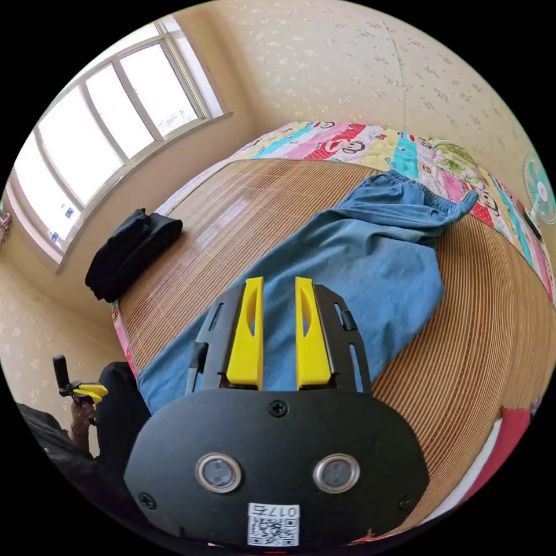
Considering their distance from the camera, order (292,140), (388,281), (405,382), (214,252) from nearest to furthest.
(405,382), (388,281), (214,252), (292,140)

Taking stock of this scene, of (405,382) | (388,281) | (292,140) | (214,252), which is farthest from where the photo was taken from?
(292,140)

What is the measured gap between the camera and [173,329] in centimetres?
29.9

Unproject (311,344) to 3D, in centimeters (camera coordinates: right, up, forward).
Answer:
(1.6, -2.8, 7.2)

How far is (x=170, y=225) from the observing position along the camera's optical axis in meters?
0.420

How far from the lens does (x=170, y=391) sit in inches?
8.47

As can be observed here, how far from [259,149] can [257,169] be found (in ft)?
0.960

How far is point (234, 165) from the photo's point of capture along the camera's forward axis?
25.60 inches

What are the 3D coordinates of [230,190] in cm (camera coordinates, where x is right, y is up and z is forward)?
(-17.4, 34.2, 51.8)

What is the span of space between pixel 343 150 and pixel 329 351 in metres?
0.727

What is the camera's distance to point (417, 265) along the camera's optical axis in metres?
0.196

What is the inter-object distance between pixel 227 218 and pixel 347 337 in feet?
1.477

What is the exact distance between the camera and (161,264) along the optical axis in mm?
427

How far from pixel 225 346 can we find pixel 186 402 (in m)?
0.031

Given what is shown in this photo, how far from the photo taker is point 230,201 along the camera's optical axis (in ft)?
1.550

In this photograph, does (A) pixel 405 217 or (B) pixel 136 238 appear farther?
(B) pixel 136 238

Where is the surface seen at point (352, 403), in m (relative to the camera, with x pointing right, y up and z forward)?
(0.026, -0.041, 0.044)

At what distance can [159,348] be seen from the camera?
282 mm

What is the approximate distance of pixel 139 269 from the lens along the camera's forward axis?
426 millimetres

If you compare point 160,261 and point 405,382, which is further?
point 160,261

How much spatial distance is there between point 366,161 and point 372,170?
0.073 metres

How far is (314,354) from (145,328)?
17.47 inches

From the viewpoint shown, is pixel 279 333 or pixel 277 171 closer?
pixel 279 333
